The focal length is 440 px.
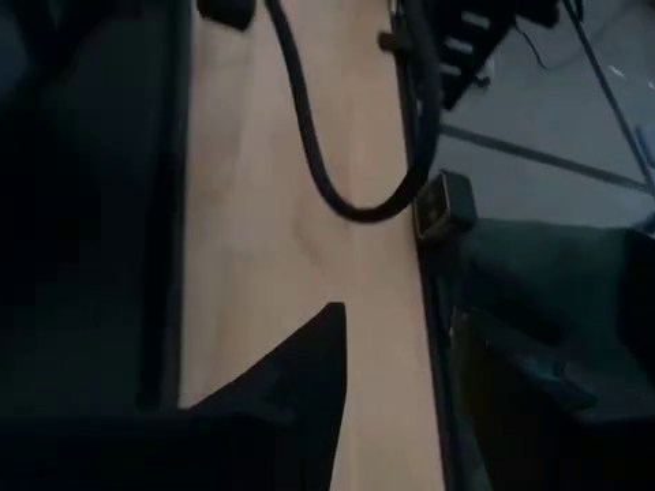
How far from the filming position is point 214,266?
0.301m

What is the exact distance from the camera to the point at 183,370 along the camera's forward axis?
0.262 m

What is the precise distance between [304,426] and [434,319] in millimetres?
288

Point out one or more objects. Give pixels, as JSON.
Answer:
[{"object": "dark cable", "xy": [362, 214]}]

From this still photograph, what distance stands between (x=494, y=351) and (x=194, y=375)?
0.221 m

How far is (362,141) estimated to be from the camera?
40.6 cm

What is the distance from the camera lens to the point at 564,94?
2.389 meters

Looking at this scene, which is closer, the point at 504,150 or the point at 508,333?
the point at 508,333

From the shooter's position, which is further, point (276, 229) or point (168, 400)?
point (276, 229)

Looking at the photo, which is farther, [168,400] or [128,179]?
[128,179]

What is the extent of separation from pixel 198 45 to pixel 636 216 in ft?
7.544

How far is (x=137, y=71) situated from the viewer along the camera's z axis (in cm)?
36.1

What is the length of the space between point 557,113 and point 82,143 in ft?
8.148

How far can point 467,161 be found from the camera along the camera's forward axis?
1.825 m

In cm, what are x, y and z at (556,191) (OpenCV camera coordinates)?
(103.7, -24.5, 191.8)

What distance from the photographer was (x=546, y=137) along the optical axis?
83.34 inches

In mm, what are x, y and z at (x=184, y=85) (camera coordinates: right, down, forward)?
(-114, -130, 368)

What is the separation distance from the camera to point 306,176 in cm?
36.5
